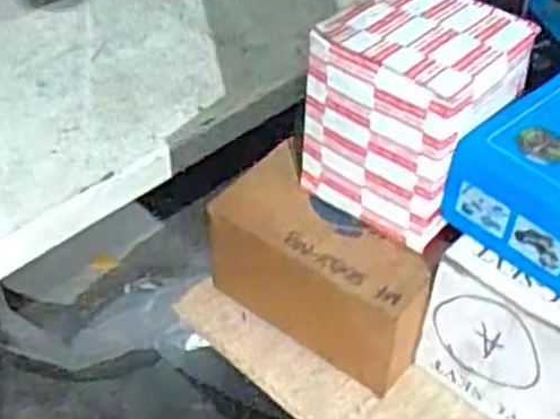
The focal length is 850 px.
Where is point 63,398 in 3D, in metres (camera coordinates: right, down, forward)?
(-0.182, 0.159, 0.724)

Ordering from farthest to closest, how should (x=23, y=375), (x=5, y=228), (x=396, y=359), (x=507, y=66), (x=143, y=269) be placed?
(x=143, y=269) → (x=23, y=375) → (x=5, y=228) → (x=396, y=359) → (x=507, y=66)

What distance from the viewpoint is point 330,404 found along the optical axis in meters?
0.487

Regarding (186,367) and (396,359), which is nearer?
(396,359)

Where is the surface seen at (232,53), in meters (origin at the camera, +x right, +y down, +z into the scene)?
(-0.046, -0.150, 0.818)

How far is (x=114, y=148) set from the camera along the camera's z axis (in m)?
0.722

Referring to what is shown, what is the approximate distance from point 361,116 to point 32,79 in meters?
0.443

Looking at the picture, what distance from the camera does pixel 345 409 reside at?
48.5 centimetres

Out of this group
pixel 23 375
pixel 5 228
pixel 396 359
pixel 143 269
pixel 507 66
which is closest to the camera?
pixel 507 66

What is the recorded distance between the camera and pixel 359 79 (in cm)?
42.1

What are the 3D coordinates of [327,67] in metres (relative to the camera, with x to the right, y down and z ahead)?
(0.024, -0.072, 0.430)

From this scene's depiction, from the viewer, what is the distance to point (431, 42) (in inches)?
16.62

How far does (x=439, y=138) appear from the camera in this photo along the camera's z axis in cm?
41.4

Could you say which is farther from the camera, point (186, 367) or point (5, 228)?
point (186, 367)

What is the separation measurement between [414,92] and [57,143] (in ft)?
1.332

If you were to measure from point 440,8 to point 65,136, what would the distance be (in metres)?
0.394

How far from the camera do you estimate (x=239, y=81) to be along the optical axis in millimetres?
786

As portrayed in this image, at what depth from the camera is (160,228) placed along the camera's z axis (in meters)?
0.836

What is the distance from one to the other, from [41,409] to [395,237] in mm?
396

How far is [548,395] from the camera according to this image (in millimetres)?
436

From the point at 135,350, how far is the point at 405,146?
1.325 ft

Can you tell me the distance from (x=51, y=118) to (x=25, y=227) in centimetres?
12.2
